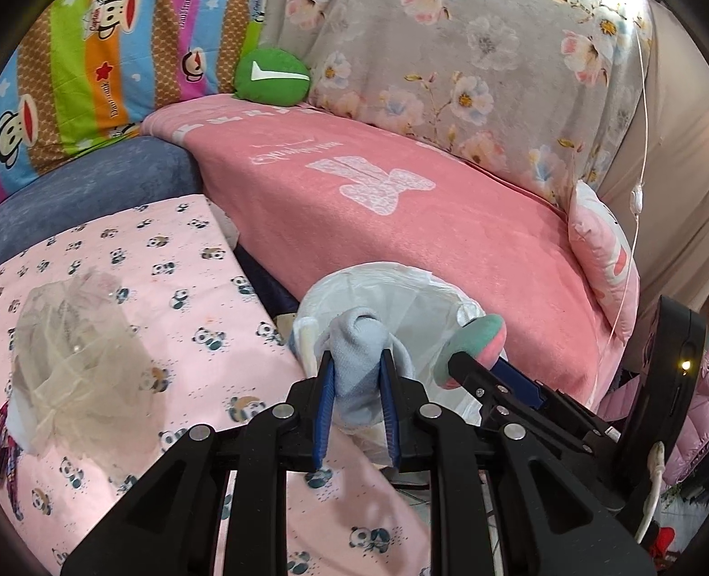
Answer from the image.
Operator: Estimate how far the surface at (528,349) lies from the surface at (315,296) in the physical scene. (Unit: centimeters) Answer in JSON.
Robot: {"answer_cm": 32}
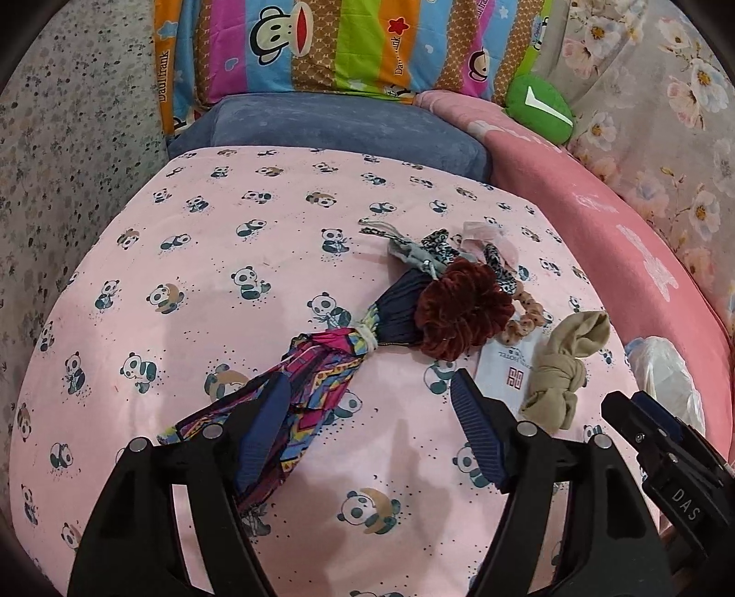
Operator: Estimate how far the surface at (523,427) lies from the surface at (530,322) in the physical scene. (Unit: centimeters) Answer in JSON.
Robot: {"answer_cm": 16}
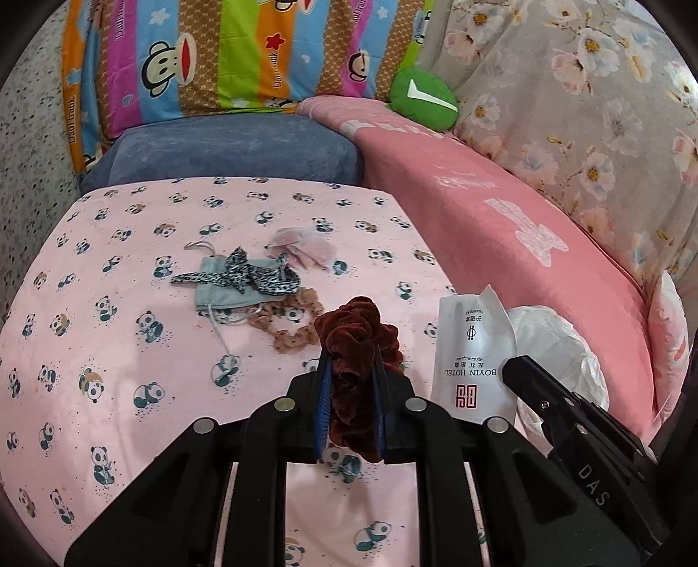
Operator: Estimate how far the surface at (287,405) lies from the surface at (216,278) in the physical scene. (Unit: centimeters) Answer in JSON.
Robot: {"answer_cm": 22}
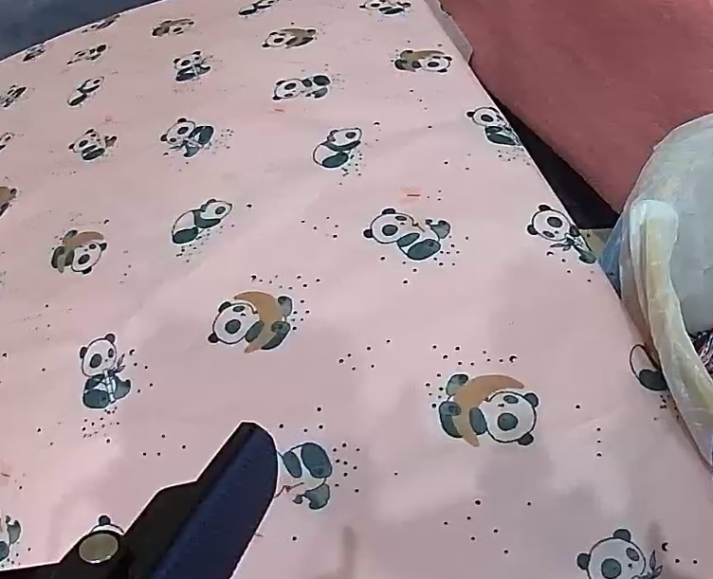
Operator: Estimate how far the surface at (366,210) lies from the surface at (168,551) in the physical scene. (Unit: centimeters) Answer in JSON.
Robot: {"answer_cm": 20}
